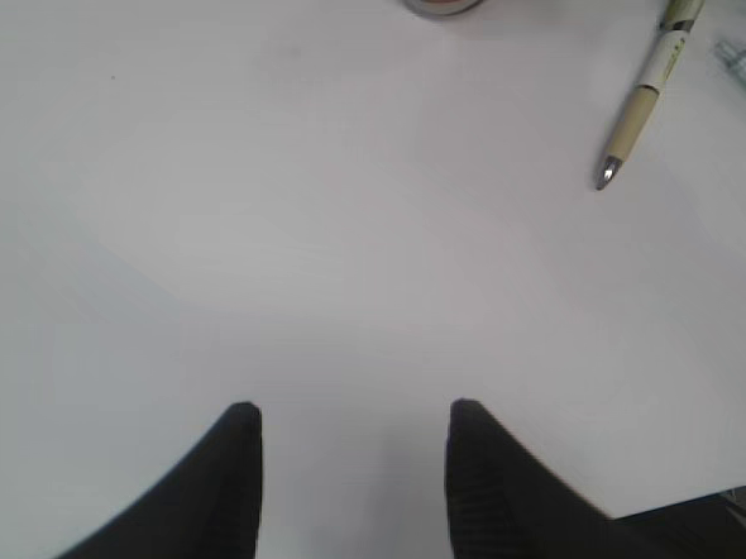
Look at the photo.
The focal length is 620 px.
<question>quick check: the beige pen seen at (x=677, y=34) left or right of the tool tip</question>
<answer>Confirmed: right.</answer>
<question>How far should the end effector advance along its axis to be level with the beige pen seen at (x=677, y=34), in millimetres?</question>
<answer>228 millimetres more.</answer>
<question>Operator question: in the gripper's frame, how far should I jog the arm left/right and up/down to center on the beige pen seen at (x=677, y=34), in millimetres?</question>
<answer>Go 159 millimetres to the right and 76 millimetres up.</answer>
